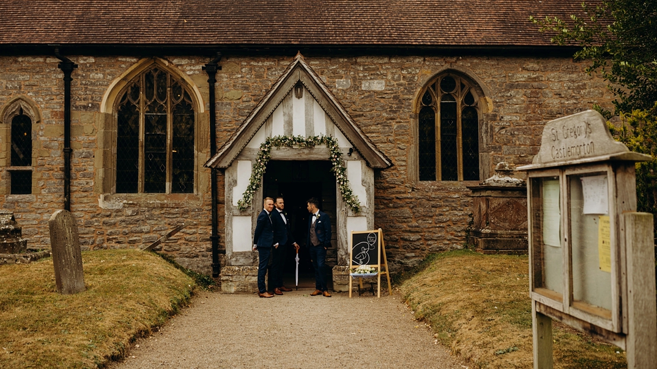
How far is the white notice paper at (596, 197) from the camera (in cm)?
461.3
